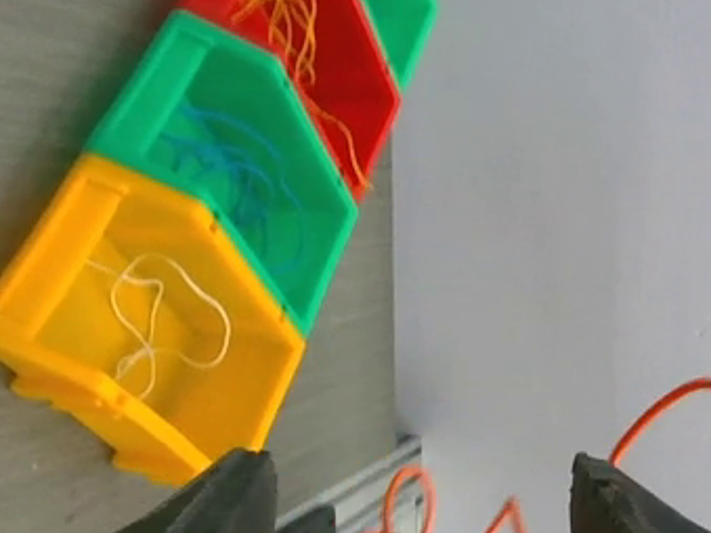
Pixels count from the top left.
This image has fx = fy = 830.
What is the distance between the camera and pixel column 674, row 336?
31.0 inches
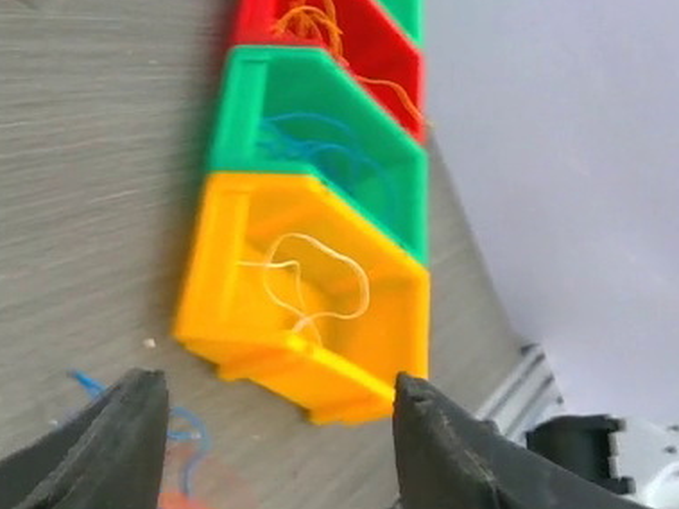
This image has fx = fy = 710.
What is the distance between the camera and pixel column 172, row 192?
18.3 inches
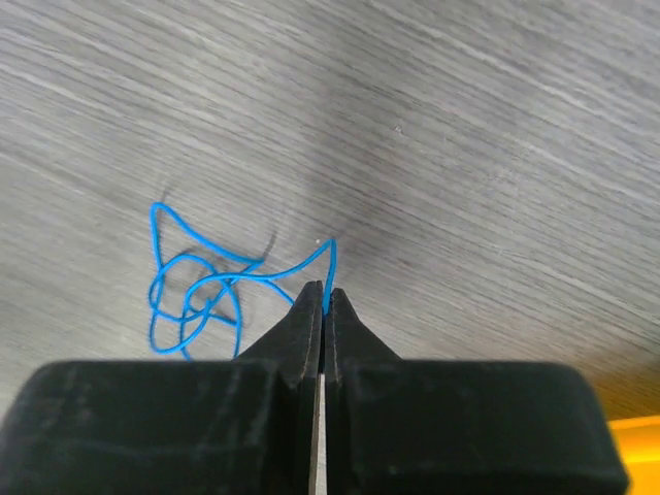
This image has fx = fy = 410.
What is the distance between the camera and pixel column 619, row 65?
4.5 inches
